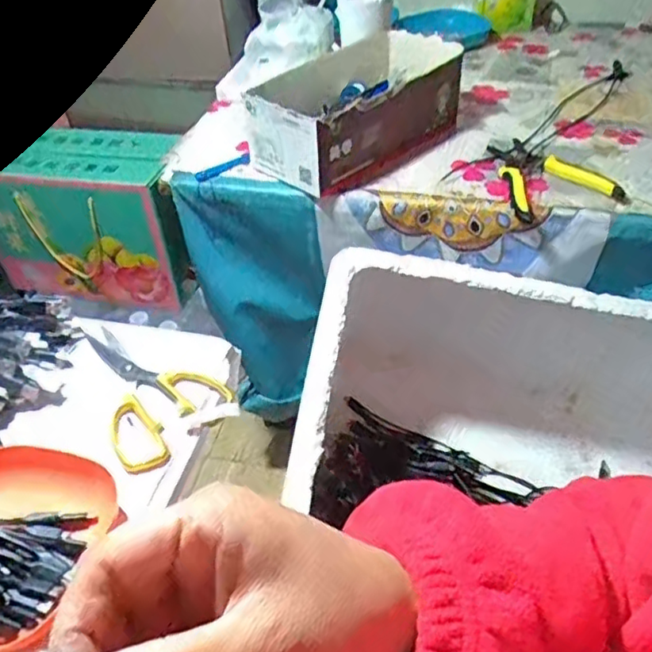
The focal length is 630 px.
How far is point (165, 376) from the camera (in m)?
0.539
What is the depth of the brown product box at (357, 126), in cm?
75.8
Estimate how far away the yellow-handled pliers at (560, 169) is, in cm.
71.4
